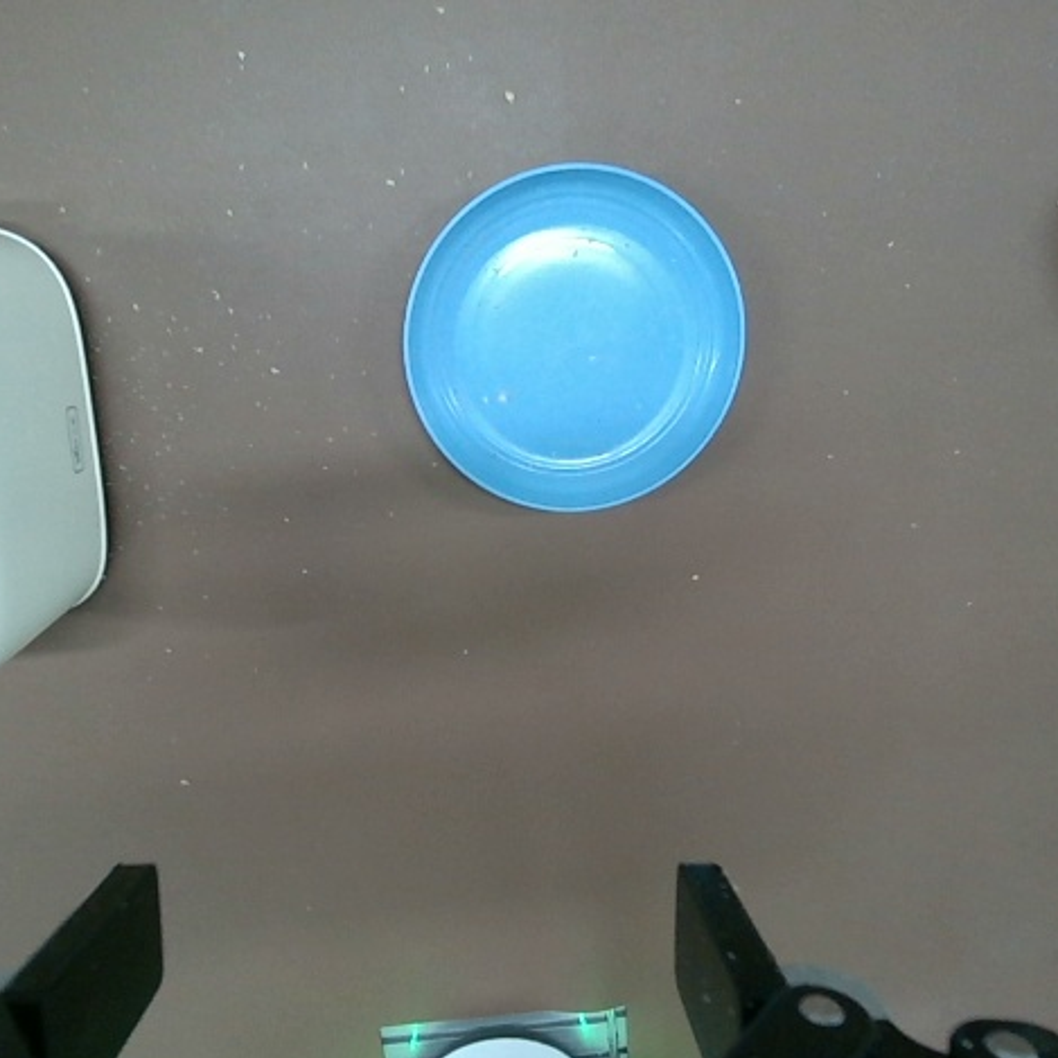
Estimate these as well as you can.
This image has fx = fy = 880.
Query: What distance is the blue plate from the camera at?
Options: 518 mm | 260 mm | 730 mm | 367 mm
Result: 518 mm
Query: What would you say the width of the blue plate is?
Options: 612 mm | 288 mm | 420 mm | 198 mm
Result: 198 mm
